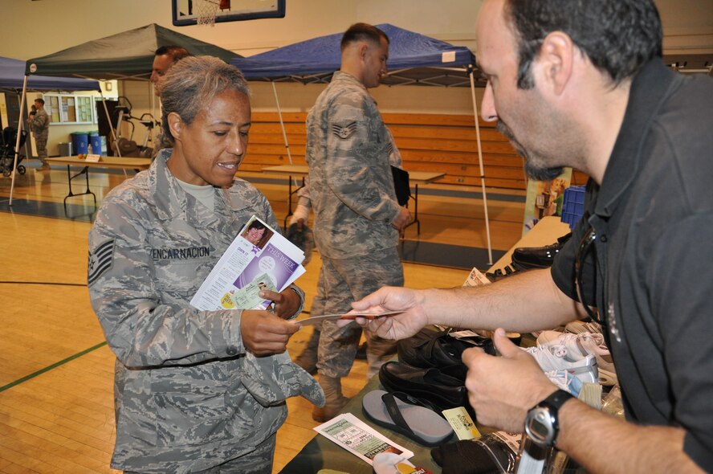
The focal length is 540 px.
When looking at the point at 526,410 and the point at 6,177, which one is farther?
the point at 6,177

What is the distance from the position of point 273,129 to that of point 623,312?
15.3m

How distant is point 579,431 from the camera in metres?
0.92

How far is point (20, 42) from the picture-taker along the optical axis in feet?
63.4

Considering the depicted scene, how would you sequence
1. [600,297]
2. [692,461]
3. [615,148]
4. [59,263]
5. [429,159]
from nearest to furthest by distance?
[692,461] < [615,148] < [600,297] < [59,263] < [429,159]

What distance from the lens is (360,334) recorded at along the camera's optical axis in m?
3.60

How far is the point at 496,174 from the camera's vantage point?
13344 mm

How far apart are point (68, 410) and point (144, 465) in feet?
7.14

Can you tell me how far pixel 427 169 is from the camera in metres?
14.0

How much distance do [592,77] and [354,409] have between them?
4.01 feet

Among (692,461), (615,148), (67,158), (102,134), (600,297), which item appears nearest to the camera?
(692,461)

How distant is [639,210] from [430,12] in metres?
13.3

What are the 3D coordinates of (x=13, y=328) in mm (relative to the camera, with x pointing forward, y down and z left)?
(4648, 784, 2951)

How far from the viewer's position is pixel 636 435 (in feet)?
2.77

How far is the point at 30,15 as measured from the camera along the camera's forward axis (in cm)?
1889

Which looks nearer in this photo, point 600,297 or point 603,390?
point 600,297

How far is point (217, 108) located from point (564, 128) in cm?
110

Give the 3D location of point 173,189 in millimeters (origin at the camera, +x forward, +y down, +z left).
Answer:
(1728, -153, 586)

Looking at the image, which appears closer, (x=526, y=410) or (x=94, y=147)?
(x=526, y=410)

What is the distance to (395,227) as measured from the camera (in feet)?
11.1

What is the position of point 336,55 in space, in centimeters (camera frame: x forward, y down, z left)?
(816, -275, 30)

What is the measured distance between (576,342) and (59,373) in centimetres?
360

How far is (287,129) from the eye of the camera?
50.0 feet
